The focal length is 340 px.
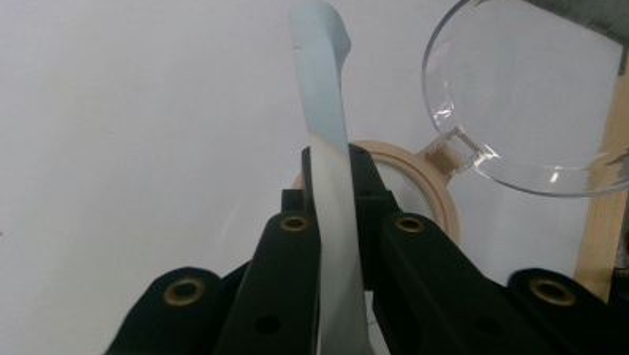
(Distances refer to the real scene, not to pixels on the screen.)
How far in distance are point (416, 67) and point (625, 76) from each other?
0.647 feet

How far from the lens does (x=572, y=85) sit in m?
0.299

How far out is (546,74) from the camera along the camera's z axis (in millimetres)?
299

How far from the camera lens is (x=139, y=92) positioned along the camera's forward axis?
0.255 metres

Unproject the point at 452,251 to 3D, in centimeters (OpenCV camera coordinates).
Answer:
(2.8, 1.5, 6.9)

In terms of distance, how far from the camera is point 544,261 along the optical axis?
0.255m

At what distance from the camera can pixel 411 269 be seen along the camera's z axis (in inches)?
2.53

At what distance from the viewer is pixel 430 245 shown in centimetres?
7.1

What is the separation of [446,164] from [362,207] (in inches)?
3.49

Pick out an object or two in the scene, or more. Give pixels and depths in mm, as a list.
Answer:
- jar [416, 186]: 166 mm

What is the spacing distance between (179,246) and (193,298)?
186 millimetres

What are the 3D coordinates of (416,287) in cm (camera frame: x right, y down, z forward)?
(1.8, 2.0, 6.1)

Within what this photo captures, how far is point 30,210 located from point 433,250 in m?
0.265

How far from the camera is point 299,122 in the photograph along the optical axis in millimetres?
262

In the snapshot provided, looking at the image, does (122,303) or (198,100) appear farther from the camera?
(198,100)

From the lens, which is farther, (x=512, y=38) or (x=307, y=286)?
(x=512, y=38)

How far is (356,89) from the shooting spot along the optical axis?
276 mm
